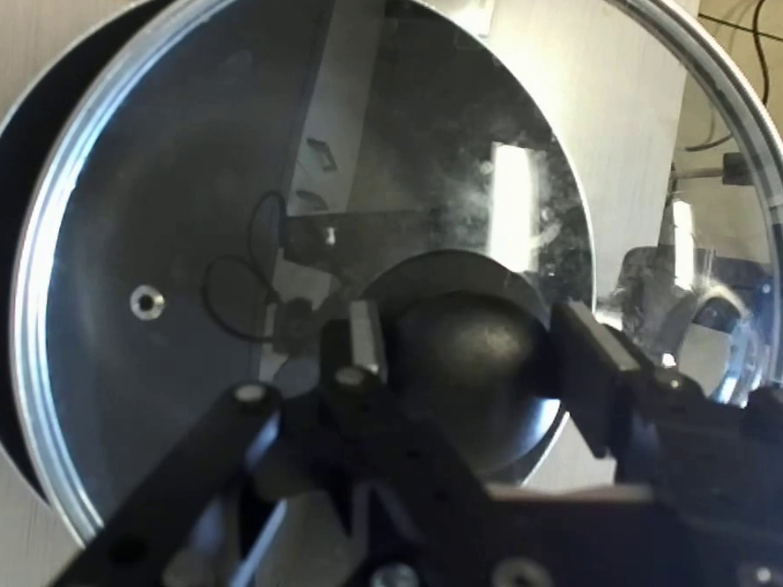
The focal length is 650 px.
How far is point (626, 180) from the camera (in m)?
0.37
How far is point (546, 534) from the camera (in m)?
0.09
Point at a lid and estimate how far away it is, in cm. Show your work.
Pixel: (338, 125)
Opposite edges: (15, 281), (770, 123)
Apparent span = √((770 - 15)² + (281 - 123)²) = 771 px
Physical span ≈ 23.9 cm
Depth = focal length · physical span / apparent span = 650 · 23.9 / 771 = 20.1 cm
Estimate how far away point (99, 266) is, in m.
0.20
